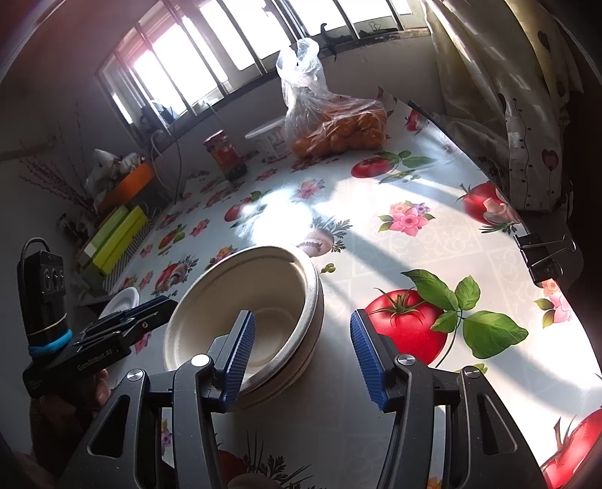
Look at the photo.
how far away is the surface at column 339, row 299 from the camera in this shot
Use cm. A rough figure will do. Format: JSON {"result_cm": 19}
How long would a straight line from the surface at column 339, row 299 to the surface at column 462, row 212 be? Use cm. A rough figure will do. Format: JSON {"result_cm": 15}
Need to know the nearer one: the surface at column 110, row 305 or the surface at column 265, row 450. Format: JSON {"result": "surface at column 265, row 450"}
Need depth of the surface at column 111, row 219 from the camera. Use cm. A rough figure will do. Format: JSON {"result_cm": 60}
